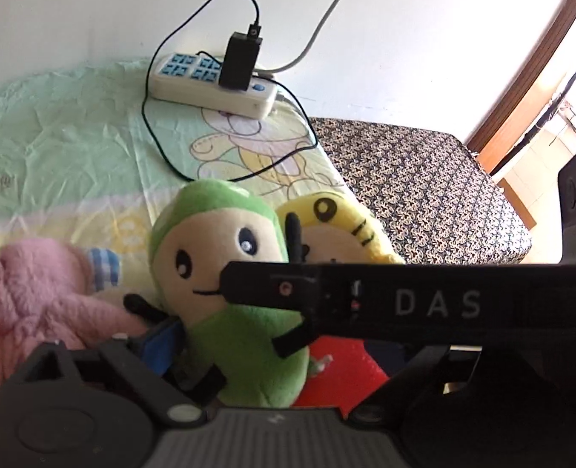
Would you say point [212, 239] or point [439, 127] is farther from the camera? Point [439, 127]
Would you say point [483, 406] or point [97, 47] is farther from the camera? Point [97, 47]
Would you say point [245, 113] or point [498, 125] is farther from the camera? Point [498, 125]
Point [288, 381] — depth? 132 mm
